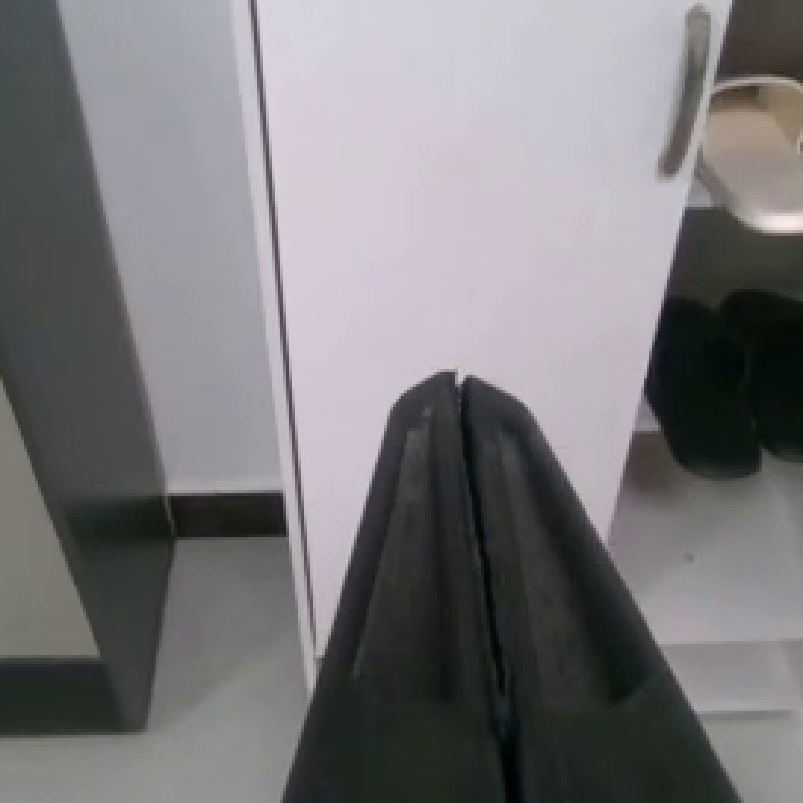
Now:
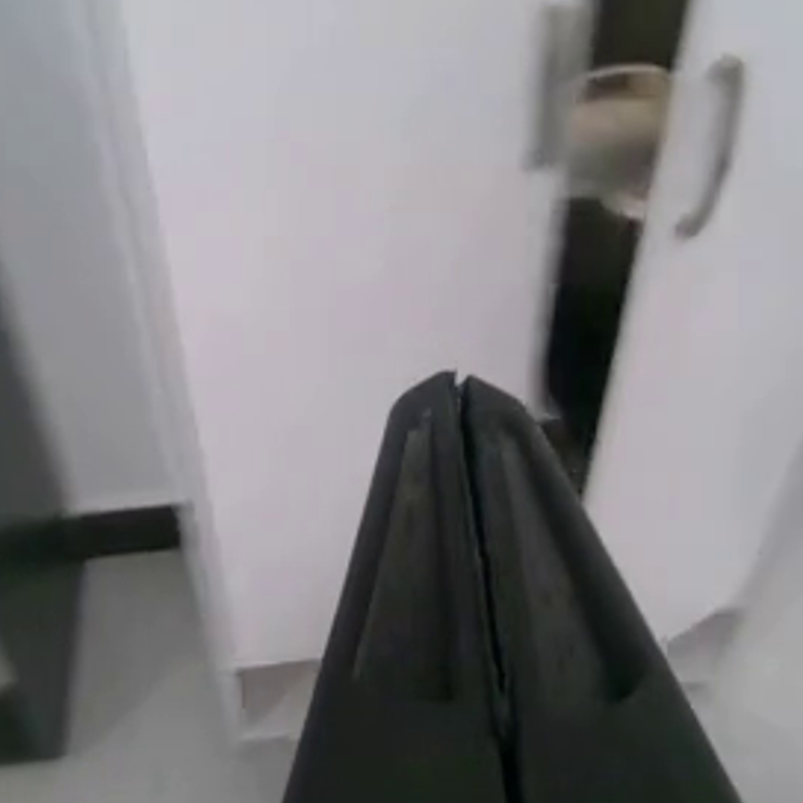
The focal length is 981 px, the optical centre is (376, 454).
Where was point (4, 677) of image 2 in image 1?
[92, 648]
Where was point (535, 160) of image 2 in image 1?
[666, 166]
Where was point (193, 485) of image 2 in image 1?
[297, 473]
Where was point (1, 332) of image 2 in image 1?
[114, 312]
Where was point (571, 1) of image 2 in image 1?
[723, 3]
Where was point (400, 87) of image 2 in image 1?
[537, 86]
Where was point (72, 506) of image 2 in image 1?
[167, 486]
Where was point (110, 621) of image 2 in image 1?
[197, 602]
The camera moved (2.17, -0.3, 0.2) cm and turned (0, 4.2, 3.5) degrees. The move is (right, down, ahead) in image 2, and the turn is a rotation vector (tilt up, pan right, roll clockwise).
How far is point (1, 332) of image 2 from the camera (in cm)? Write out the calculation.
Match in image 1: (114, 312)
Lens distortion: small
Corrected for the turn = (114, 312) rotated by (0, -4.2, -3.5) degrees = (27, 328)
Disparity in x = 27 - 1 = 26 px
Pixels from centre = 27 - 376 = -349 px
Depth = (focal length * move right - pixels from centre * move ahead) / disparity = (981 * 2.17 - (-349) * 0.2) / 26 = (2128.77 - (-69.8)) / 26 = 2198.57 / 26 = 84.6 cm
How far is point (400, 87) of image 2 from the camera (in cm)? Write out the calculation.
Match in image 1: (537, 86)
Lens distortion: small
Corrected for the turn = (537, 86) rotated by (0, -4.2, -3.5) degrees = (441, 82)
Disparity in x = 441 - 400 = 41 px
Pixels from centre = 441 - 376 = 65 px
Depth = (focal length * move right - pixels from centre * move ahead) / disparity = (981 * 2.17 - 65 * 0.2) / 41 = (2128.77 - 13) / 41 = 2115.77 / 41 = 51.6 cm
